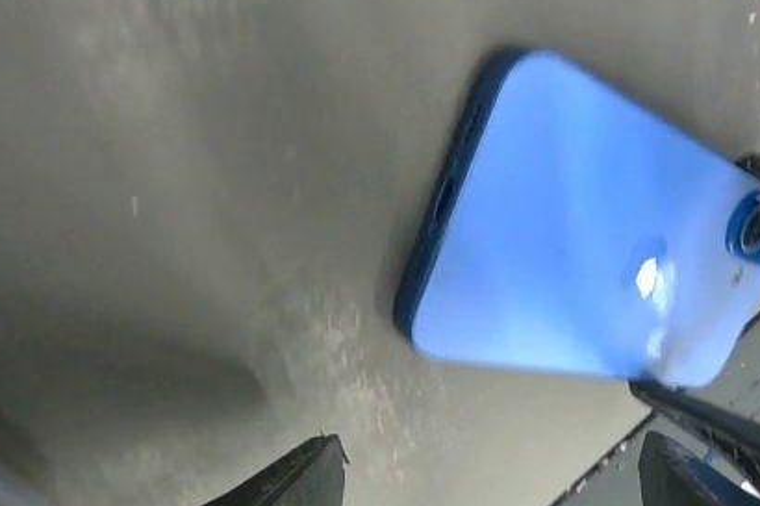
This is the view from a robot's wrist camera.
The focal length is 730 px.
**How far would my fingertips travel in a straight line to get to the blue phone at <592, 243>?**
65 millimetres

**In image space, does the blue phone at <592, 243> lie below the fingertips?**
no

